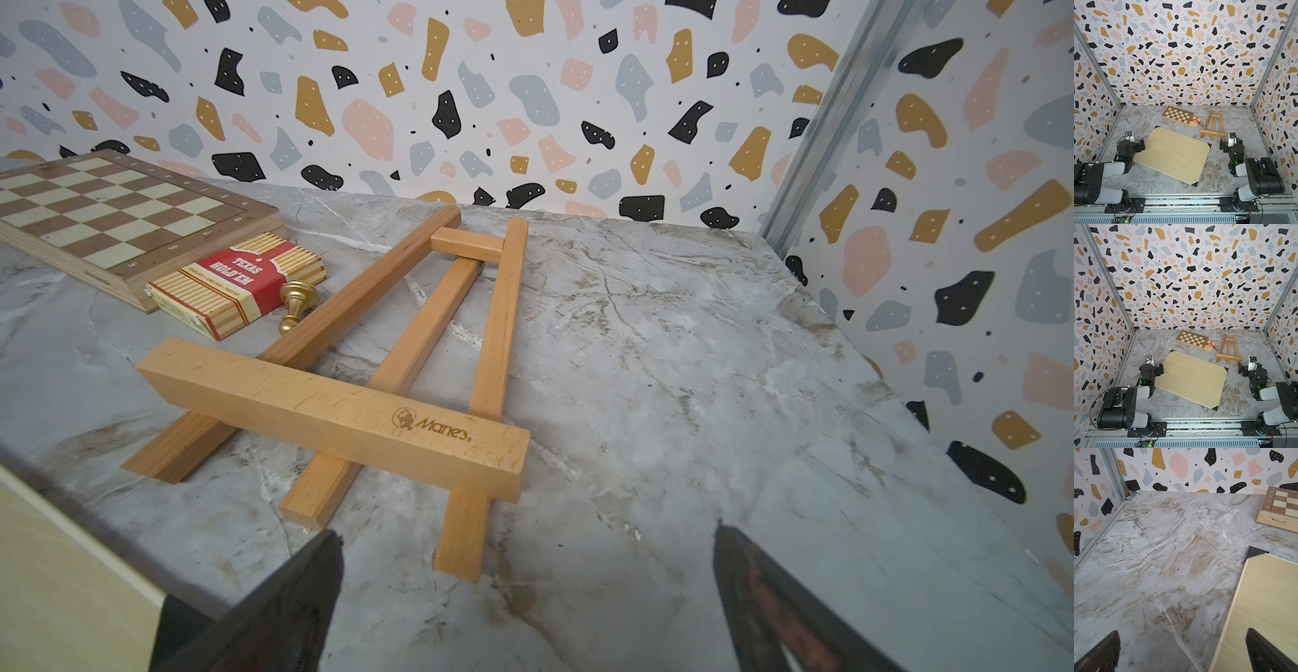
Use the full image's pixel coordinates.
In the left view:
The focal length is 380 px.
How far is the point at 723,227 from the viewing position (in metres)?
0.483

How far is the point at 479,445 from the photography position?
0.161 meters

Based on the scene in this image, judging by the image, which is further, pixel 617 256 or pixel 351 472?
pixel 617 256

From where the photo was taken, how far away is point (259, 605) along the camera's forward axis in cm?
6.8

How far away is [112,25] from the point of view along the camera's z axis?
0.382m

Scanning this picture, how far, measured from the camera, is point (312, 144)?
444 mm

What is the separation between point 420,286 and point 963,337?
422mm

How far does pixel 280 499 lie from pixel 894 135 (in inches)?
21.56

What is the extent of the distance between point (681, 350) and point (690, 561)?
146mm

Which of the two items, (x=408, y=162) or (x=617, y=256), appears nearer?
(x=617, y=256)

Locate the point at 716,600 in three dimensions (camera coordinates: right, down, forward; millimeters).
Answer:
(85, 112, 170)

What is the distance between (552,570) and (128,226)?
1.258 feet

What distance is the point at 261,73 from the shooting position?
1.324 ft

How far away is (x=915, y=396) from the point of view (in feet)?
1.023

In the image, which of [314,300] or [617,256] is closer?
[314,300]

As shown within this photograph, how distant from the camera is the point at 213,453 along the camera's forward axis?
199 millimetres

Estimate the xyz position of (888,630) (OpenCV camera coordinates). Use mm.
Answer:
(160, 122, 167)

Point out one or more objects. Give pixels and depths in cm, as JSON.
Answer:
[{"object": "red card box", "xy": [238, 282], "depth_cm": 27.2}, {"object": "chessboard", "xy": [116, 215], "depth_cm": 29.8}, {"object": "easel", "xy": [325, 406], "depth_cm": 17.0}]
